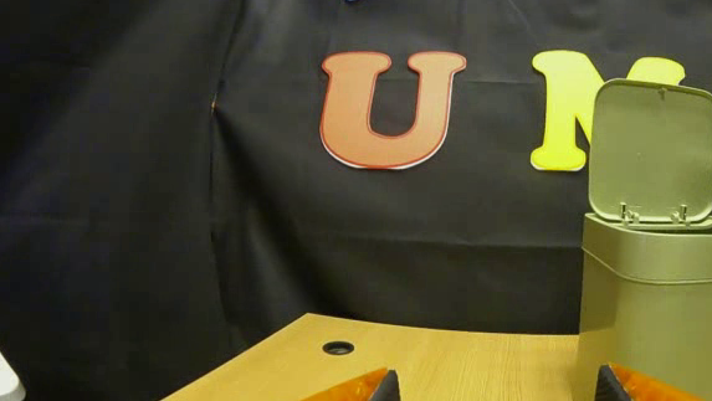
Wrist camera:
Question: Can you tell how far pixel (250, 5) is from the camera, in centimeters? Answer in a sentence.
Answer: I'd say 87.4 cm.

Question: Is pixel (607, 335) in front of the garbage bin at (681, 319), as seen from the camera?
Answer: no

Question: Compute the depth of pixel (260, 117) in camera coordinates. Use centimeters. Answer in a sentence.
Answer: It's 85.9 cm away.

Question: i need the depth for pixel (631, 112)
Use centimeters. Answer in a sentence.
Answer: It's roughly 37.0 cm from the lens.

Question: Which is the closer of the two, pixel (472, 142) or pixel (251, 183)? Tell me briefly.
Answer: Pixel (472, 142), I think.

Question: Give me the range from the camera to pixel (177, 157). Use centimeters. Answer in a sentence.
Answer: It's about 78.1 cm away.

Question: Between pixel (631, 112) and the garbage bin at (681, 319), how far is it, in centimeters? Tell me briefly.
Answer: roughly 28.7 cm

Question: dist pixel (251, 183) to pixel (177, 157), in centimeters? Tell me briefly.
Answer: Around 18.5 cm.

